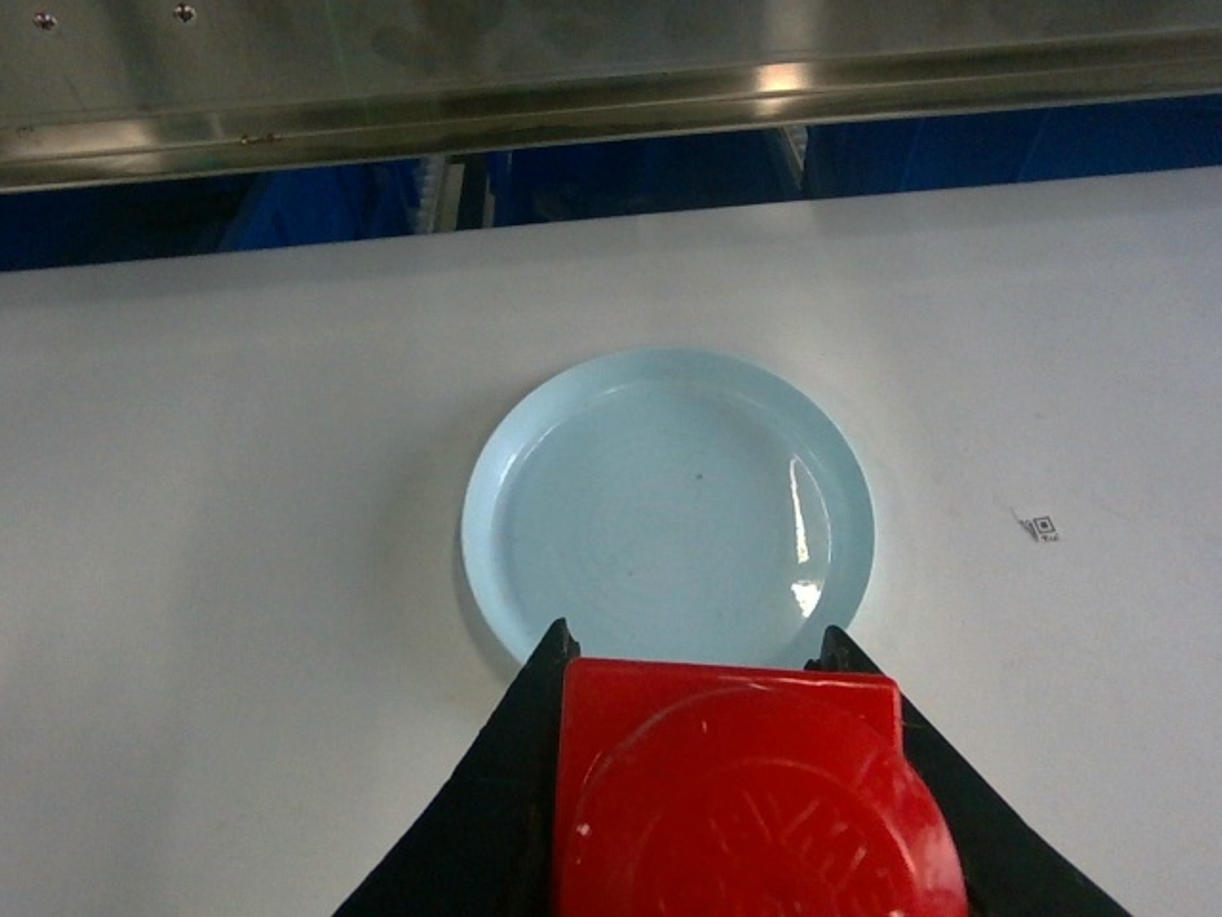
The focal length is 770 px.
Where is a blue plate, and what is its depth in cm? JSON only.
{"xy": [669, 497], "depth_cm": 36.4}
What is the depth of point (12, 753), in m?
0.32
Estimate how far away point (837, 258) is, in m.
0.45
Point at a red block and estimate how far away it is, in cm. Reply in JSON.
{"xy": [745, 791], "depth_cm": 6.3}
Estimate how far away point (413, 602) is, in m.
0.34
